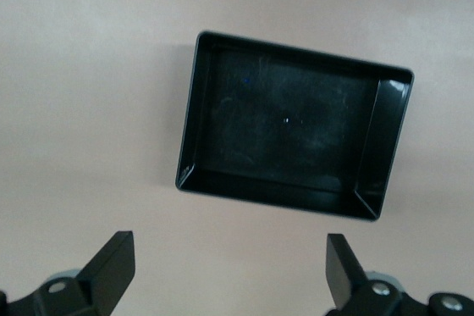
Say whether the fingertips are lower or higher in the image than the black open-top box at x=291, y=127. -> Lower
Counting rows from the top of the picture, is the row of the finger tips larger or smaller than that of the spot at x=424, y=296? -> Smaller
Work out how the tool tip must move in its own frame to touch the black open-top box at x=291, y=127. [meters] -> Right 0.080 m, then up 0.002 m, then forward 0.425 m
